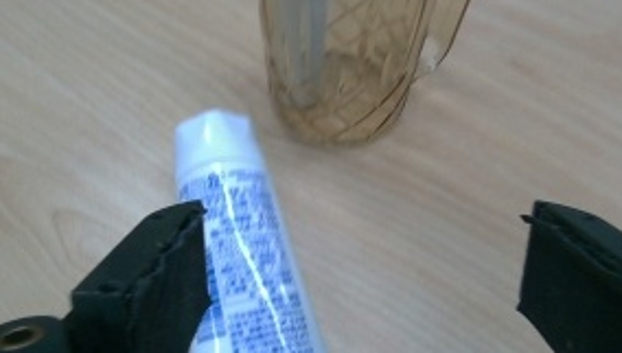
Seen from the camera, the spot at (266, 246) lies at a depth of 17.3 centimetres.
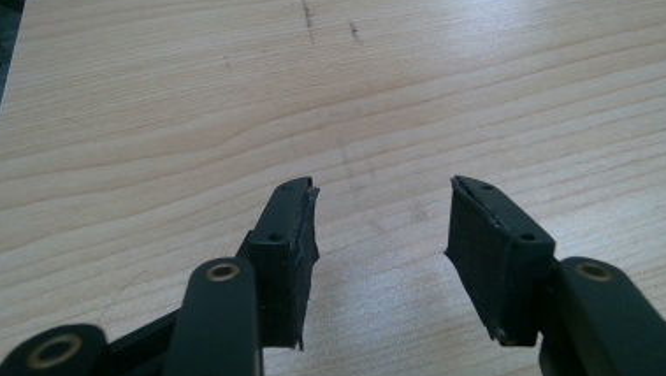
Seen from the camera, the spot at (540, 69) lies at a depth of 17.0 centimetres.
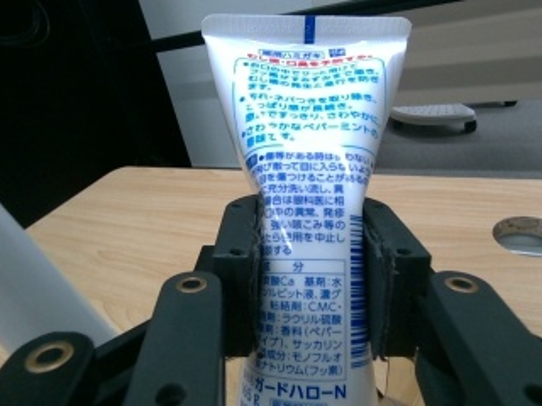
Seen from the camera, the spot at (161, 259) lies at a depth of 35.7 centimetres.
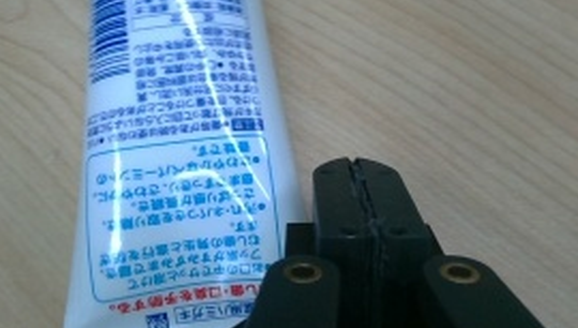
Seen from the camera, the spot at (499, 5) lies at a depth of 14.2 centimetres.
